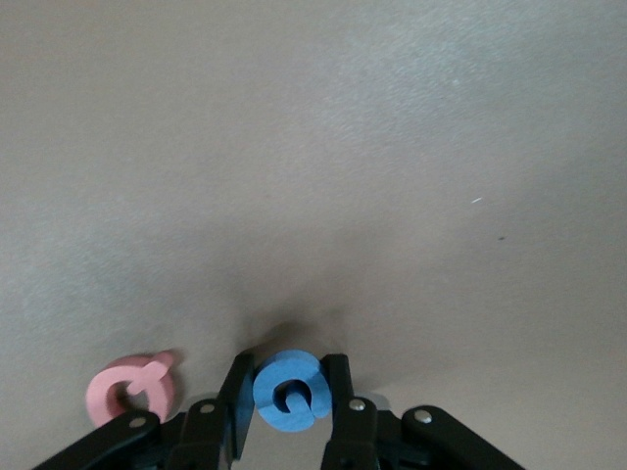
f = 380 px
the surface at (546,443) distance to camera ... 0.163 m.
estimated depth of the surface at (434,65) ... 0.143 m.
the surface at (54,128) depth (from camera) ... 0.145 m.
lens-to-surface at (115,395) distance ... 0.159 m.
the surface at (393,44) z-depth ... 0.142 m.
